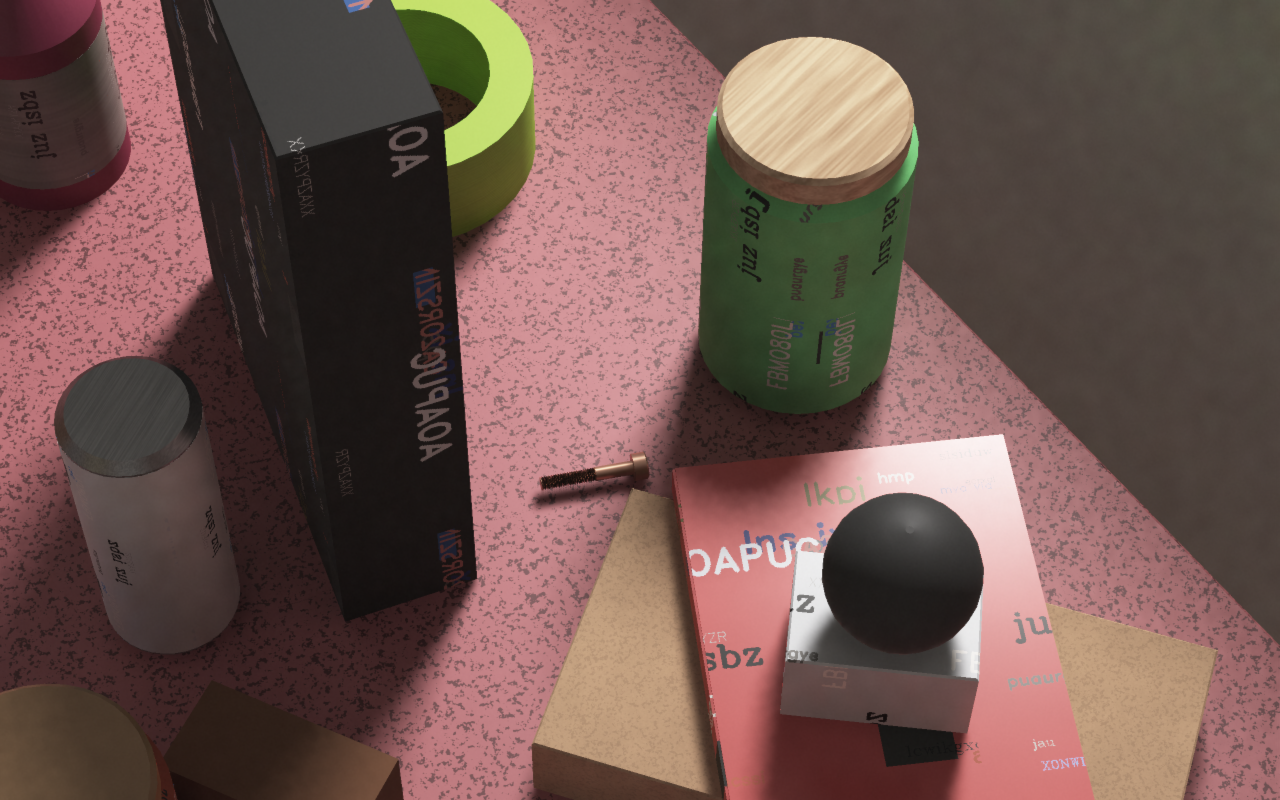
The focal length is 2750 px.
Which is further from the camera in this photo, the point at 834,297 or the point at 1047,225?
the point at 1047,225

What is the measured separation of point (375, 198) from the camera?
2.931ft

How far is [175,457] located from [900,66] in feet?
2.313

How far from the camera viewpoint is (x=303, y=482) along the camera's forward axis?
108.3 centimetres

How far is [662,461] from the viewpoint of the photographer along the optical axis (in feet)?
3.733

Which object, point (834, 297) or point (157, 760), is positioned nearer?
point (157, 760)

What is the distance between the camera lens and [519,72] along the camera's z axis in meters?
1.197

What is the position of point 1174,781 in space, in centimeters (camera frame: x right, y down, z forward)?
(19.7, 14.1, 101.5)

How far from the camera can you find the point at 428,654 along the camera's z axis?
1.084m

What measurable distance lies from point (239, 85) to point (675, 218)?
1.160ft

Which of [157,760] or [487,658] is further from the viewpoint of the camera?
[487,658]

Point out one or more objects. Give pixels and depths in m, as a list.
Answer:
- bolt (600,473): 1.124 m
- box (337,274): 0.917 m

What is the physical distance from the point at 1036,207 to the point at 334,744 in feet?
2.167

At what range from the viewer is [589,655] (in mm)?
1043

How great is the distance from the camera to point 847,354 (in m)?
1.118

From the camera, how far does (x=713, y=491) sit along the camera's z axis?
1069 mm

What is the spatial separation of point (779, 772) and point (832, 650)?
0.170 ft

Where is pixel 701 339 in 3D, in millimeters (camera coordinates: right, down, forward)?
(26, -25, 1156)
